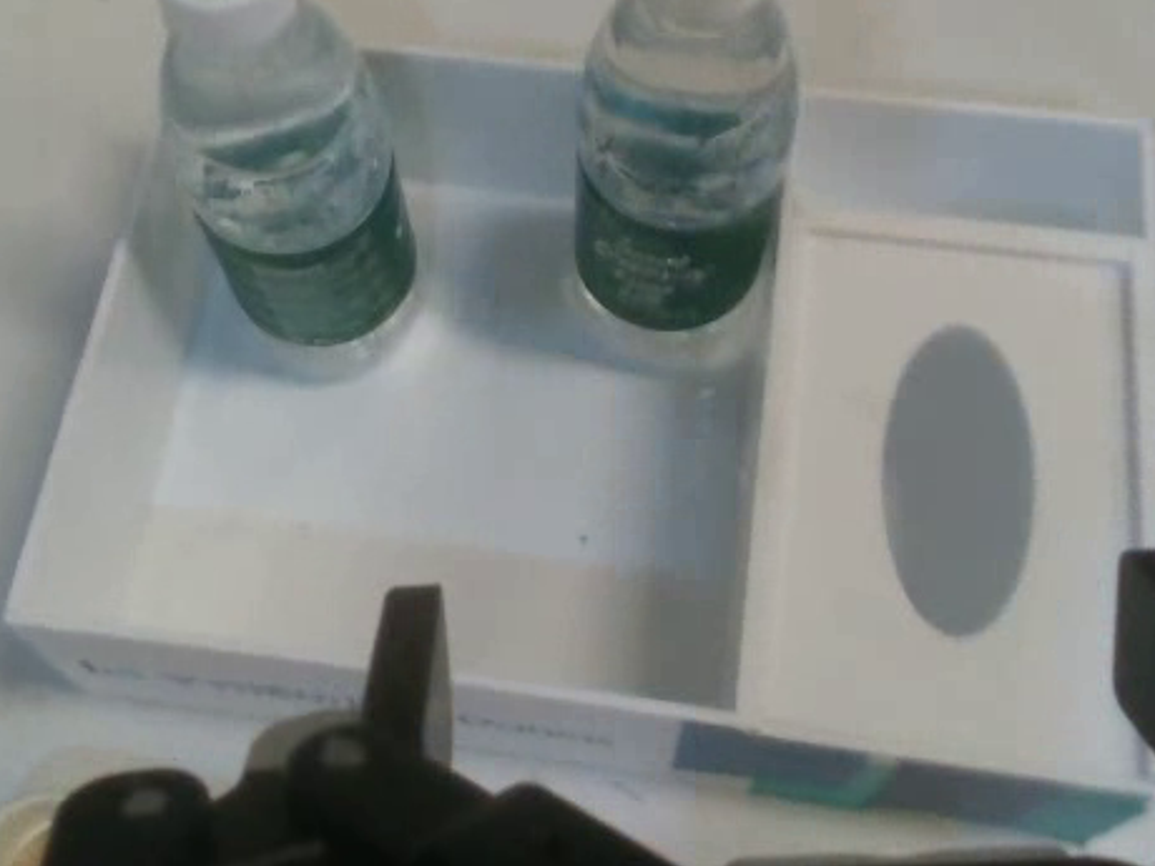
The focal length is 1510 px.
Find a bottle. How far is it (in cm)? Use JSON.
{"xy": [274, 131], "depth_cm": 38.6}
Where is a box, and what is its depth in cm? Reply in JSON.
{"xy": [832, 591], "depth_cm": 40.4}
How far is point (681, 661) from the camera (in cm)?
47.1
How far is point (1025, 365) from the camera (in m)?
0.432
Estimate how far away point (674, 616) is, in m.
0.477
